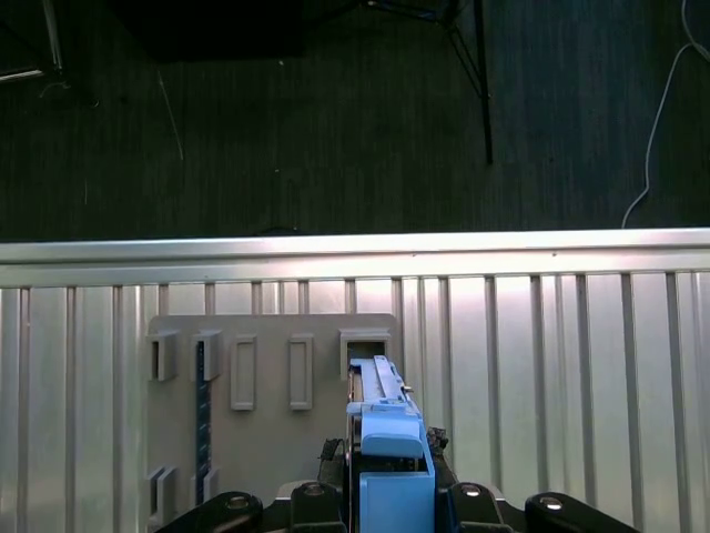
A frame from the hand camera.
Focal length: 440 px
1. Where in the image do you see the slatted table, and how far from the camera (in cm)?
x=577, y=368, 37 centimetres
